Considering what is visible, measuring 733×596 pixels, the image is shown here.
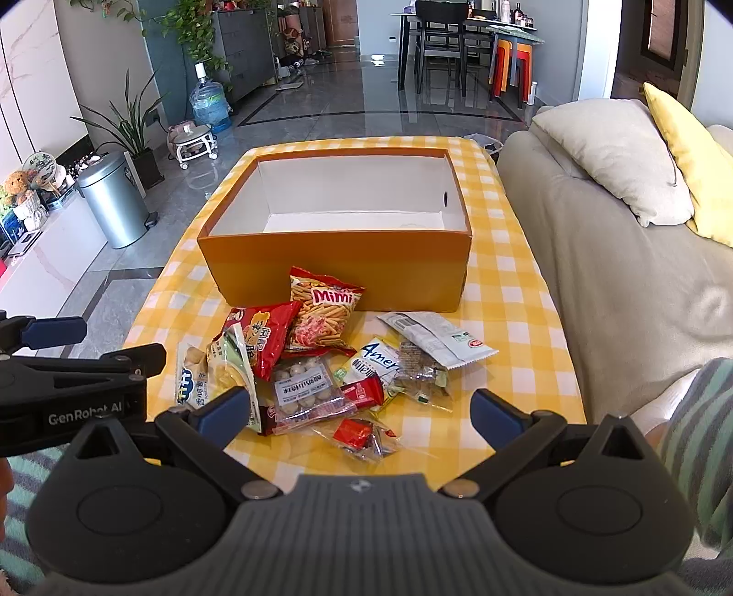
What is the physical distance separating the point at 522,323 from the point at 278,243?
29.2 cm

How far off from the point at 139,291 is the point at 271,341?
104.7cm

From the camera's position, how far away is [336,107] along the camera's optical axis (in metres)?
2.299

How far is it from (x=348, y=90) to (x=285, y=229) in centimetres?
281.1

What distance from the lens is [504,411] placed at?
10.6cm

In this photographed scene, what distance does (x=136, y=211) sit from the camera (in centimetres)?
125.6

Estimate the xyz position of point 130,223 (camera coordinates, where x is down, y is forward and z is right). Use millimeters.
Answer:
(-387, 1245, -1023)

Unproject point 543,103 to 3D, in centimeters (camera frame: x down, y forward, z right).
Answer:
(-169.8, 216.0, 149.8)

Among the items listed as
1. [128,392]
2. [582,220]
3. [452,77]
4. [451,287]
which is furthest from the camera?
[452,77]

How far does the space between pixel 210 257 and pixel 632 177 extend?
30.17 inches

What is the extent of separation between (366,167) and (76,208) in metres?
1.466

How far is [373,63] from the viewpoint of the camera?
142.78 inches

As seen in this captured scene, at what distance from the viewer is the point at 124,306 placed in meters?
1.032

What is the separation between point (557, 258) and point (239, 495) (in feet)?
2.270

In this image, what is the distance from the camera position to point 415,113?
2.115 meters

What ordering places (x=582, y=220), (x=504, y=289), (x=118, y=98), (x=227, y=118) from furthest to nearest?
(x=227, y=118) > (x=118, y=98) > (x=582, y=220) > (x=504, y=289)

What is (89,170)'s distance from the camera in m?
1.040

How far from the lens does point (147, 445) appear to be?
0.240ft

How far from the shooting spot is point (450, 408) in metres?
0.320

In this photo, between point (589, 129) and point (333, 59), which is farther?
point (333, 59)

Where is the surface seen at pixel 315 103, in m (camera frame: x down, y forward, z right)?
(-1.670, 2.410, -0.371)

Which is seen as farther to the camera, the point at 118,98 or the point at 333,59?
the point at 333,59
